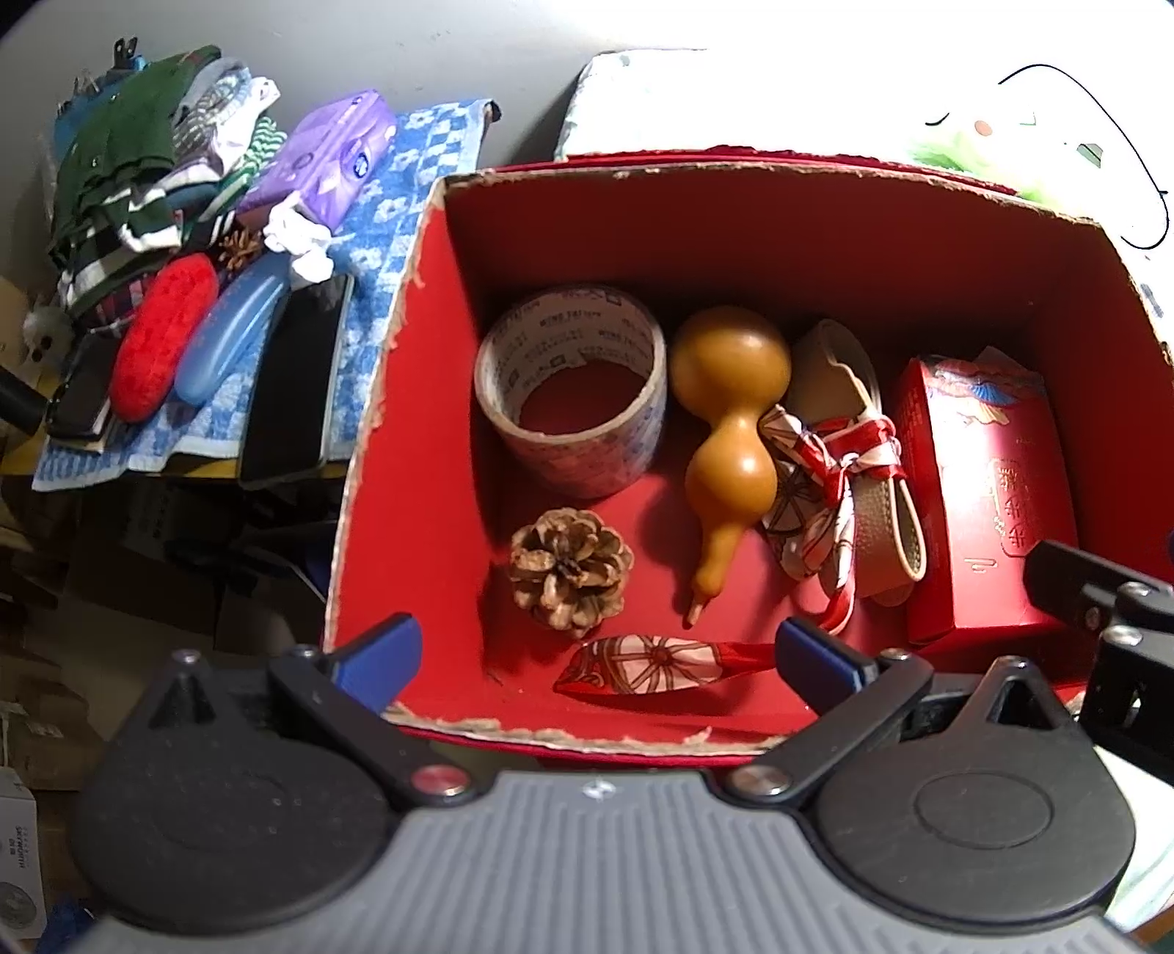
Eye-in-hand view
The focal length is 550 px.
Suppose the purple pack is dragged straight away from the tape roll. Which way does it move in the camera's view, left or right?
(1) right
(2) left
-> 2
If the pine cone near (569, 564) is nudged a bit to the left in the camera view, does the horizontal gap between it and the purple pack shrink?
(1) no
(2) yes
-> 2
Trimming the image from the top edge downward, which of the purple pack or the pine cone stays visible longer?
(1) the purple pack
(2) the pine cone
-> 2
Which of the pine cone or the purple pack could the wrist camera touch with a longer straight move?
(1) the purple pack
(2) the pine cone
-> 1
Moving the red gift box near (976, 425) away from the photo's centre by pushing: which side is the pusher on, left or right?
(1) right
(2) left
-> 2
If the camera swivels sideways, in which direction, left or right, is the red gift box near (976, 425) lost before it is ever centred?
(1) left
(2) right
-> 1
